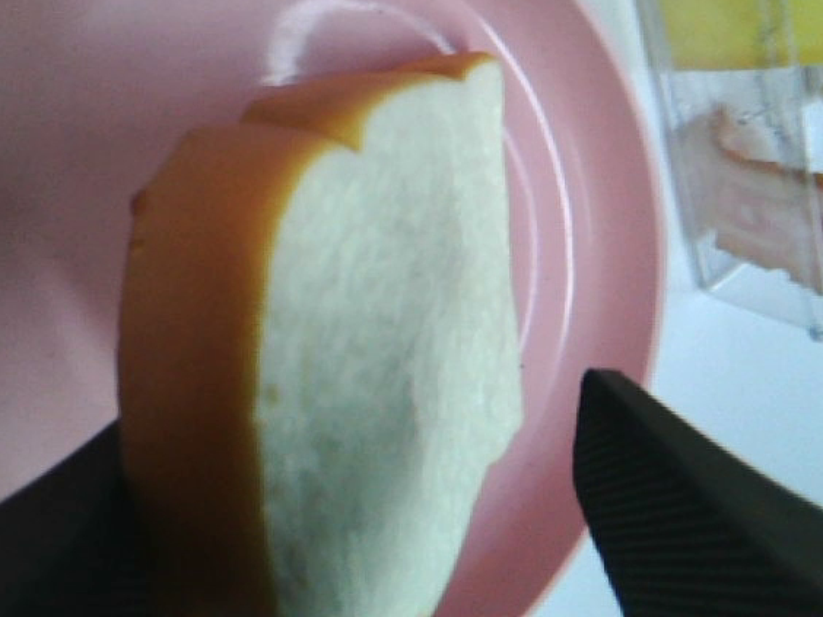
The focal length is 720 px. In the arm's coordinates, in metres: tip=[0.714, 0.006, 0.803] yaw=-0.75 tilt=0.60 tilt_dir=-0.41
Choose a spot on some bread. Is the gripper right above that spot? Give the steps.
Bread: at (289, 404)
Where the gripper would land: (236, 323)
Error right in the picture ≈ -0.029 m (measured in the arm's xy plane; from this camera angle, the point appears right of the landing spot)
Error up in the picture ≈ 0.018 m (measured in the arm's xy plane; from this camera angle, the point appears below the landing spot)
Picture right, in the arm's axes = (cos(yaw), sin(yaw)) = (cos(-0.75), sin(-0.75)) = (0.732, -0.682)
Picture up, in the arm's axes = (-sin(yaw), cos(yaw)) = (0.682, 0.732)
Move = error right × picture right + error up × picture up = -0.029 × (0.732, -0.682) + 0.018 × (0.682, 0.732) = (-0.009, 0.033) m
Target = tip + move = (0.714, 0.006) + (-0.009, 0.033) = (0.705, 0.039) m
Length of the move = √((-0.009)² + 0.033²) = 0.034 m
Lined up (within 0.02 m)? 0.034 ≥ 0.02, so no
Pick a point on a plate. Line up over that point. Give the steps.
Plate: at (88, 40)
Where the gripper would land: (236, 323)
Error right in the picture ≈ -0.030 m
Error up in the picture ≈ 0.065 m
Picture right, in the arm's axes = (cos(yaw), sin(yaw)) = (cos(-0.75), sin(-0.75)) = (0.732, -0.682)
Picture up, in the arm's axes = (-sin(yaw), cos(yaw)) = (0.682, 0.732)
Move = error right × picture right + error up × picture up = -0.030 × (0.732, -0.682) + 0.065 × (0.682, 0.732) = (0.022, 0.068) m
Target = tip + move = (0.714, 0.006) + (0.022, 0.068) = (0.736, 0.074) m
Length of the move = √(0.022² + 0.068²) = 0.071 m
Lined up to begin with (within 0.02 m)? 0.071 ≥ 0.02, so no
